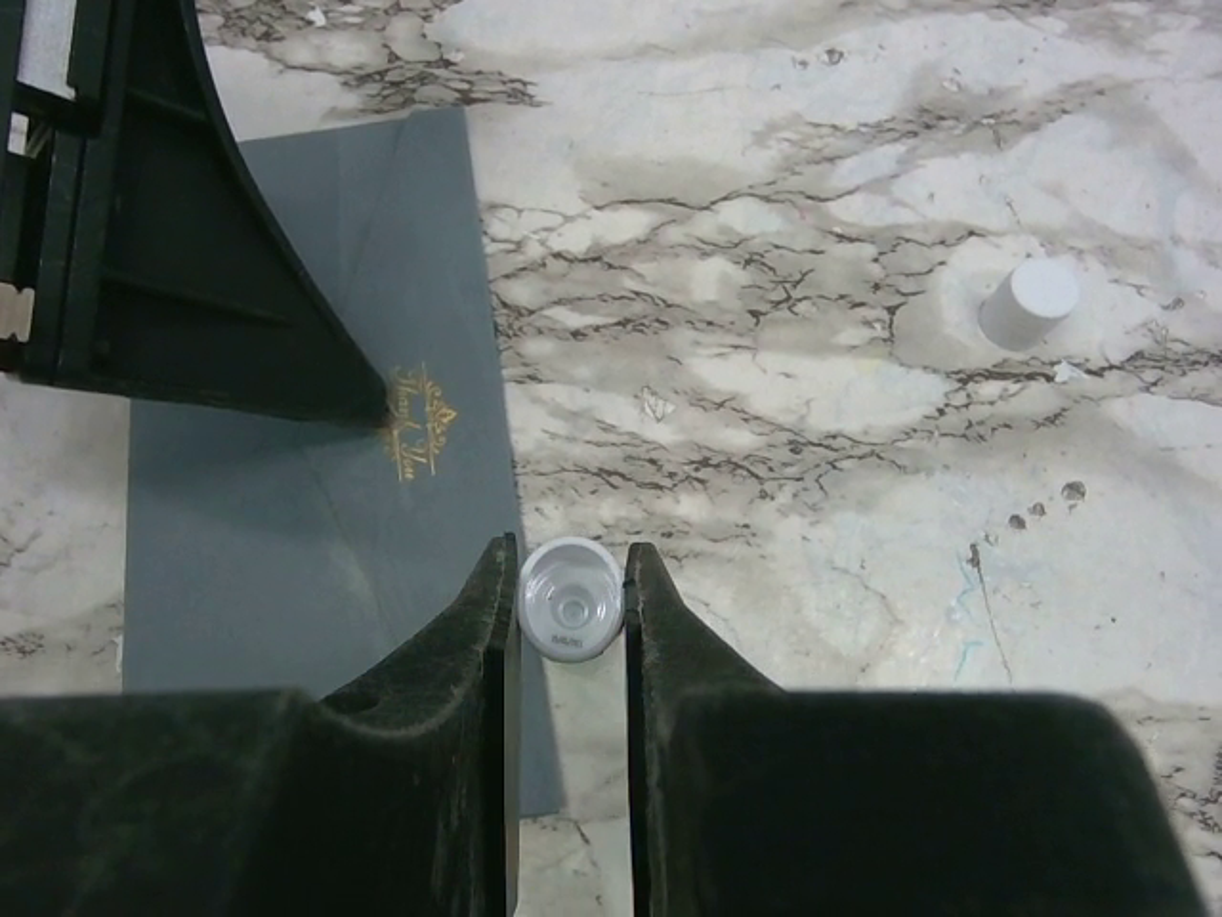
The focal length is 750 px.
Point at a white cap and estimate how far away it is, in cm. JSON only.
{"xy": [1037, 295], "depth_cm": 20.8}
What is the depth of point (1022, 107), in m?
0.253
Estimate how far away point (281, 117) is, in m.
0.255
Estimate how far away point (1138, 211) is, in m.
0.240
